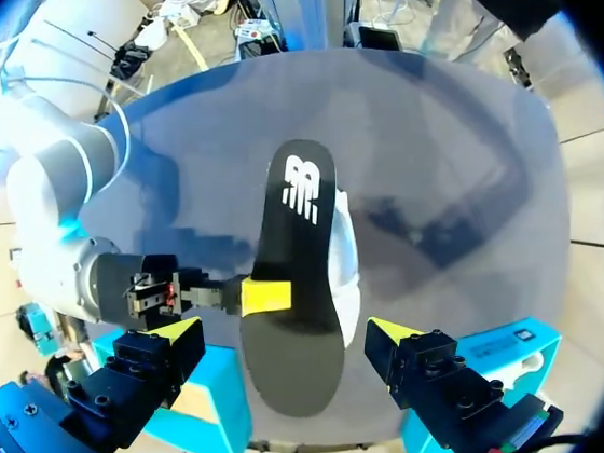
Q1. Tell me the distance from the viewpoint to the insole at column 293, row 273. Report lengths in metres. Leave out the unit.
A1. 0.175

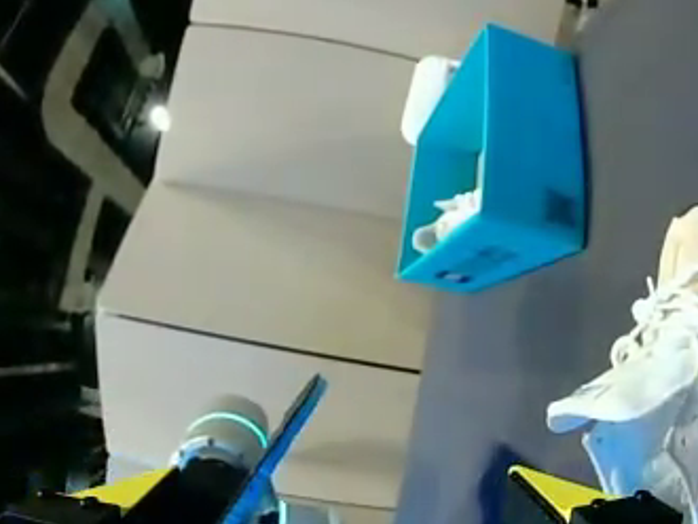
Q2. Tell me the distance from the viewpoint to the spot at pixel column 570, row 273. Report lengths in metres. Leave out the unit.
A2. 0.491

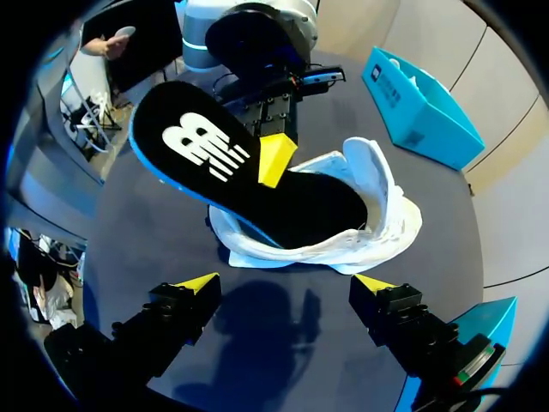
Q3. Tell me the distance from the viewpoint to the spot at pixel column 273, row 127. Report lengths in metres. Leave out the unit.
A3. 0.124

